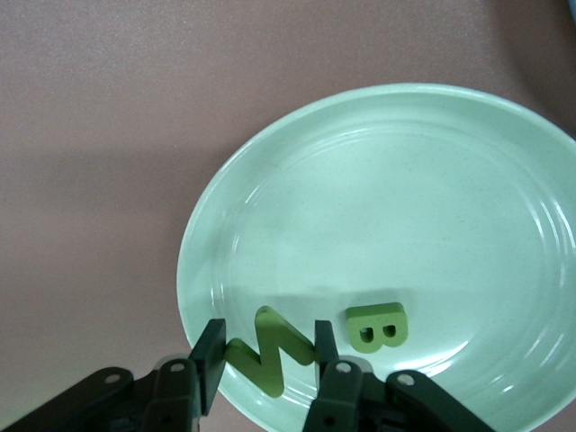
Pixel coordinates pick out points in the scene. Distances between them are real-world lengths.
[request] what is distance between the spot at pixel [515, 188] and the spot at pixel [266, 72]
Roughly is fine.
[reply] Roughly 0.12 meters.
[request] Camera-to-spot at pixel [56, 178] range? Roughly is fine.
[reply] Roughly 0.18 meters.
[request] i need the depth for the spot at pixel [533, 413]
Roughly is fine.
[reply] Roughly 0.17 meters.
